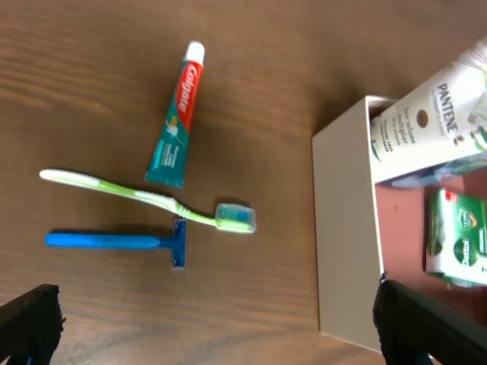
If I put my fingers on the right side of the green packet at x=458, y=247, from the camera's view, are they between the green packet at x=458, y=247 and the toothpaste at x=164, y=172?
No
After a horizontal flip of the image, would the toothpaste sit on the right side of the green packet at x=458, y=247?
Yes
